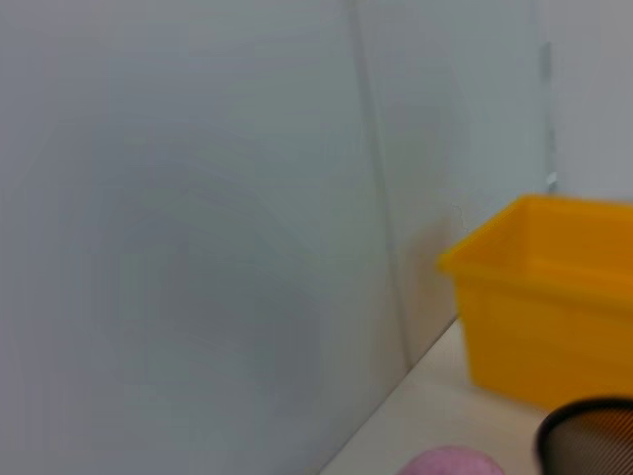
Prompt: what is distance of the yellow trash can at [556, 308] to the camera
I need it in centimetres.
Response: About 40.7cm.

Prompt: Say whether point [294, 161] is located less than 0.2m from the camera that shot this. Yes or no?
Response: No

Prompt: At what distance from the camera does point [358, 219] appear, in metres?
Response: Maybe 0.454m.

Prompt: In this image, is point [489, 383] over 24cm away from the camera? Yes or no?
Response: Yes

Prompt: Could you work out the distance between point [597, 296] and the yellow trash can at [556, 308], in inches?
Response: ~1.2in

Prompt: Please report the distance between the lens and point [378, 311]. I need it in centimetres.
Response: About 49.0cm from the camera.

